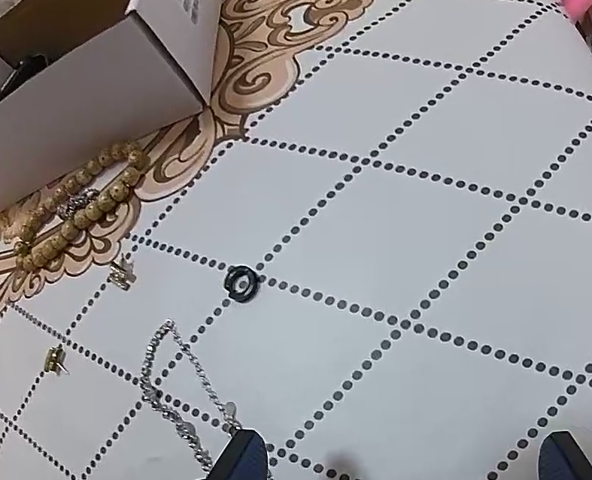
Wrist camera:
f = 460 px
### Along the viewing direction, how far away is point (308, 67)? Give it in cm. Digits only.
21.3

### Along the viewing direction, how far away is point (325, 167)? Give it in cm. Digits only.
18.7

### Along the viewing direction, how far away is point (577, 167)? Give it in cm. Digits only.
15.1

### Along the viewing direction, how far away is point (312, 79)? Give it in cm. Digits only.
20.9

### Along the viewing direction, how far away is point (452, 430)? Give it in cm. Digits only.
13.4

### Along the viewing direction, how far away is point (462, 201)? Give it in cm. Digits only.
16.2

